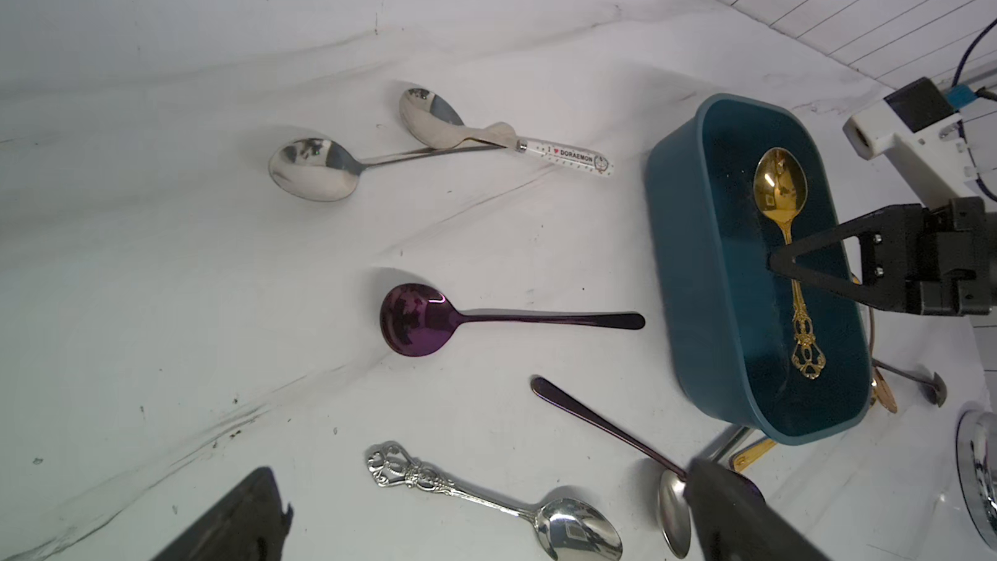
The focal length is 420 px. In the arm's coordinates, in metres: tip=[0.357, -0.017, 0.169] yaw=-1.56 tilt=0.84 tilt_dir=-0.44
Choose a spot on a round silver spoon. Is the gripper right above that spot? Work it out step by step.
Round silver spoon: pixel (576, 535)
Going straight down, the gripper lands at: (354, 415)
Offset right in the picture ≈ 0.135 m
Offset up in the picture ≈ -0.069 m
Picture right, in the arm's axes = (cos(yaw), sin(yaw)) = (cos(-1.56), sin(-1.56)) = (0.011, -1.000)
Picture up, in the arm's axes = (-sin(yaw), cos(yaw)) = (1.000, 0.011)
Move = offset right × picture right + offset up × picture up = 0.135 × (0.011, -1.000) + (-0.069) × (1.000, 0.011) = (-0.068, -0.136) m
New position = tip + move = (0.357, -0.017) + (-0.068, -0.136) = (0.289, -0.153) m
Distance to move = √((-0.068)² + (-0.136)²) = 0.152 m
Lined up (within 0.02 m)? 0.152 ≥ 0.02, so no
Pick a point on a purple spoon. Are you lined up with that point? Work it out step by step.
Purple spoon: pixel (420, 316)
Going straight down, the gripper lands at: (354, 415)
Offset right in the picture ≈ 0.032 m
Offset up in the picture ≈ 0.051 m
Picture right, in the arm's axes = (cos(yaw), sin(yaw)) = (cos(-1.56), sin(-1.56)) = (0.011, -1.000)
Picture up, in the arm's axes = (-sin(yaw), cos(yaw)) = (1.000, 0.011)
Move = offset right × picture right + offset up × picture up = 0.032 × (0.011, -1.000) + 0.051 × (1.000, 0.011) = (0.051, -0.031) m
New position = tip + move = (0.357, -0.017) + (0.051, -0.031) = (0.408, -0.048) m
Distance to move = √(0.051² + (-0.031)²) = 0.060 m
Lined up (within 0.02 m)? 0.060 ≥ 0.02, so no
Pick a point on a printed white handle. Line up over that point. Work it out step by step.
Printed white handle: pixel (585, 159)
Going straight down, the gripper lands at: (354, 415)
Offset right in the picture ≈ 0.162 m
Offset up in the picture ≈ 0.169 m
Picture right, in the arm's axes = (cos(yaw), sin(yaw)) = (cos(-1.56), sin(-1.56)) = (0.011, -1.000)
Picture up, in the arm's axes = (-sin(yaw), cos(yaw)) = (1.000, 0.011)
Move = offset right × picture right + offset up × picture up = 0.162 × (0.011, -1.000) + 0.169 × (1.000, 0.011) = (0.171, -0.160) m
New position = tip + move = (0.357, -0.017) + (0.171, -0.160) = (0.528, -0.177) m
Distance to move = √(0.171² + (-0.160)²) = 0.234 m
Lined up to begin with (within 0.02 m)? 0.234 ≥ 0.02, so no
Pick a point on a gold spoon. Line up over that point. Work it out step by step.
Gold spoon: pixel (782, 190)
Going straight down, the gripper lands at: (354, 415)
Offset right in the picture ≈ 0.323 m
Offset up in the picture ≈ 0.155 m
Picture right, in the arm's axes = (cos(yaw), sin(yaw)) = (cos(-1.56), sin(-1.56)) = (0.011, -1.000)
Picture up, in the arm's axes = (-sin(yaw), cos(yaw)) = (1.000, 0.011)
Move = offset right × picture right + offset up × picture up = 0.323 × (0.011, -1.000) + 0.155 × (1.000, 0.011) = (0.159, -0.321) m
New position = tip + move = (0.357, -0.017) + (0.159, -0.321) = (0.516, -0.338) m
Distance to move = √(0.159² + (-0.321)²) = 0.358 m
Lined up to begin with (within 0.02 m)? 0.358 ≥ 0.02, so no
